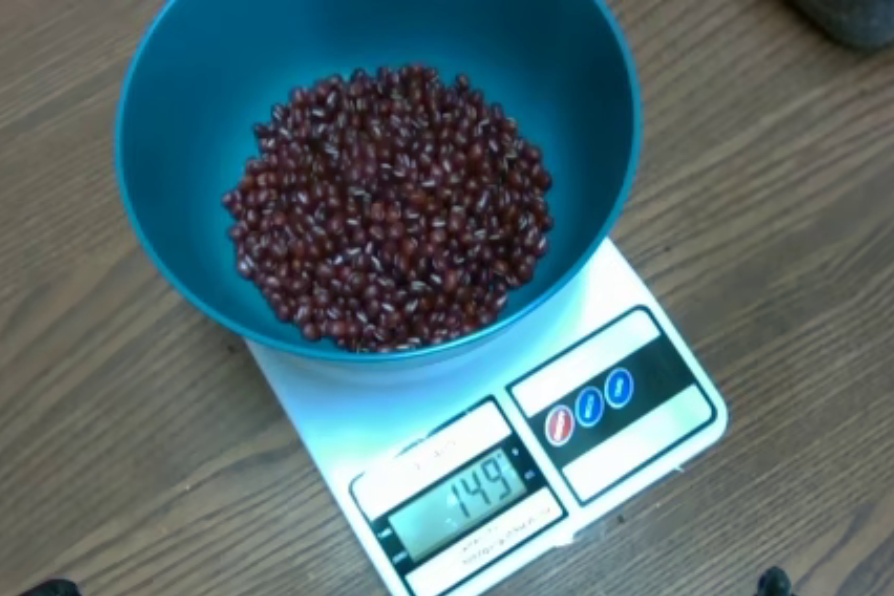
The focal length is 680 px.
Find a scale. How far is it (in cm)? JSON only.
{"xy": [485, 448], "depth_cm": 26.8}
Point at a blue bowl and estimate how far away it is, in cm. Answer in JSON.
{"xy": [227, 53], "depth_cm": 25.3}
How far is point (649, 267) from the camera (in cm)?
30.6
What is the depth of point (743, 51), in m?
0.335
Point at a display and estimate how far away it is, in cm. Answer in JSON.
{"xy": [460, 502], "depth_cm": 26.5}
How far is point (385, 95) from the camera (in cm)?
27.5
